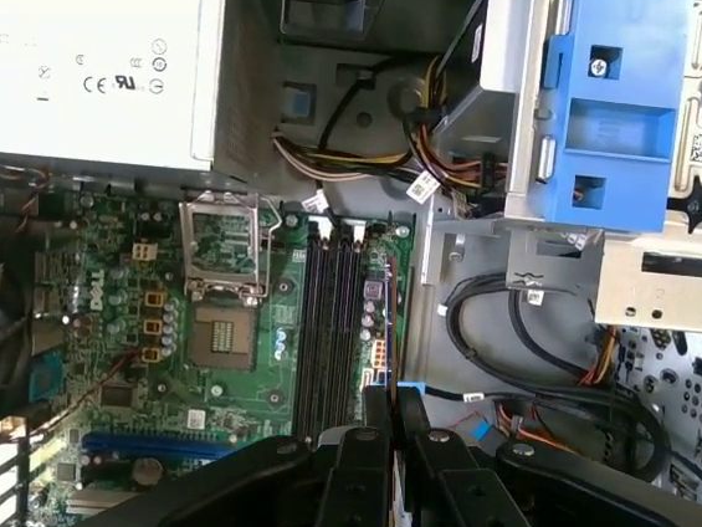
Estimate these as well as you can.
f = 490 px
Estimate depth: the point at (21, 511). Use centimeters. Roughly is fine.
33 cm
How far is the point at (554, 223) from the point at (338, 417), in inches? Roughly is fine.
8 in
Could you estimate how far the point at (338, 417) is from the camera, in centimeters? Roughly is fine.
32 cm
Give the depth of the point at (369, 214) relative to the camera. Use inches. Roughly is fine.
13 in
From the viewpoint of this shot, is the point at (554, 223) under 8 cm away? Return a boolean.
false
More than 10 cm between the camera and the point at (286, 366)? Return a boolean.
true
